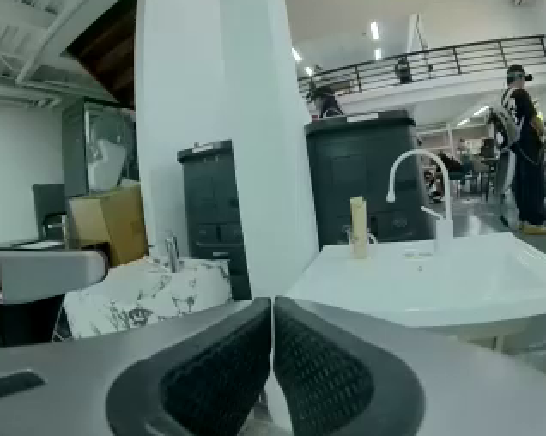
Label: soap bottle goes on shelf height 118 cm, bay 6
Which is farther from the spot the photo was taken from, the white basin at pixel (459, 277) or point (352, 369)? the white basin at pixel (459, 277)
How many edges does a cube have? 12 edges
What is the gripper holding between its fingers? Nothing that can be seen
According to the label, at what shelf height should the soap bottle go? The soap bottle should go at a shelf height of 118 cm.
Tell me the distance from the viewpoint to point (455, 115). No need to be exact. 5.0 metres
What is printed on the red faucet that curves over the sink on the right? The curved faucet on the right is white, not red, and no printing can be made out on it.
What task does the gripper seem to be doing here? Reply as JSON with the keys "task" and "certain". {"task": "approaching or working around a sink area", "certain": false}
